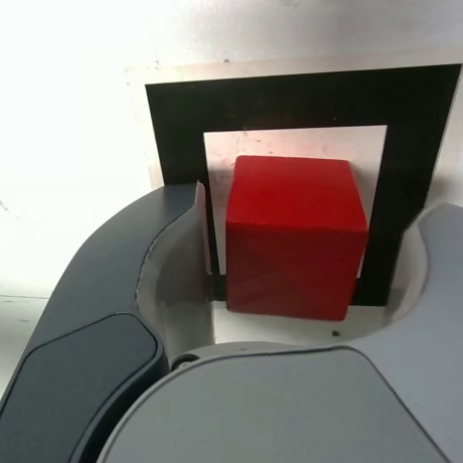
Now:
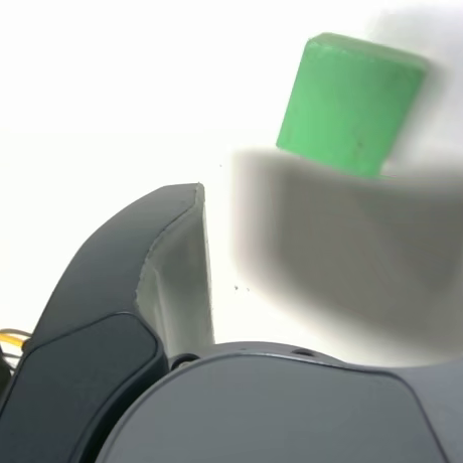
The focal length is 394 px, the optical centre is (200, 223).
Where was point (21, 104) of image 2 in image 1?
out of view
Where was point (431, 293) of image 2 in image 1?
out of view
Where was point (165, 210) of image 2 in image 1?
moved
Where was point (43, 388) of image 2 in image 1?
on the gripper
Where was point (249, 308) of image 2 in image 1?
out of view
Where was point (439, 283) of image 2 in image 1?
out of view
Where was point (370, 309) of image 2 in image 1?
out of view
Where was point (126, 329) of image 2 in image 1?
on the gripper
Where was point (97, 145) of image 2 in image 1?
out of view
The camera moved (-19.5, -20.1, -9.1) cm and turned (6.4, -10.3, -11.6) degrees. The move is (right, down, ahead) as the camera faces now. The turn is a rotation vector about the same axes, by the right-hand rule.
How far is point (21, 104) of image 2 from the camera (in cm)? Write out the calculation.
In image 1: out of view, so can't triangulate
Depth by eye ≈ 24.9 cm
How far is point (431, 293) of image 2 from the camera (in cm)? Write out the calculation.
In image 1: out of view, so can't triangulate
Depth by eye ≈ 19.8 cm
